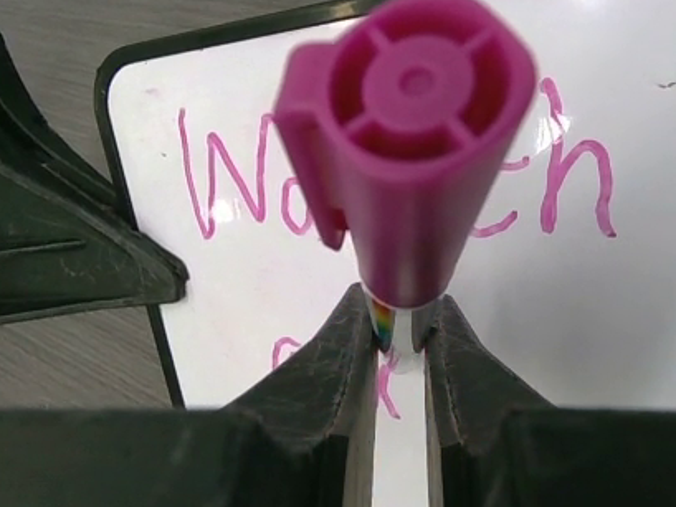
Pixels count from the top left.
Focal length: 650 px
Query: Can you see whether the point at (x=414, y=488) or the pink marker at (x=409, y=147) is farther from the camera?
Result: The point at (x=414, y=488).
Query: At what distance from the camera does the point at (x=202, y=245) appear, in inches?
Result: 8.7 in.
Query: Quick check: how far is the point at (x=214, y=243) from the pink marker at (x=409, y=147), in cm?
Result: 17.5 cm.
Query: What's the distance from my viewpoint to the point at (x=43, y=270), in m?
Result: 0.234 m.
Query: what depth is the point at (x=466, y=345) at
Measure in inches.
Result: 4.1 in.
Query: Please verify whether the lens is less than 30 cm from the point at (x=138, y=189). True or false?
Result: True.
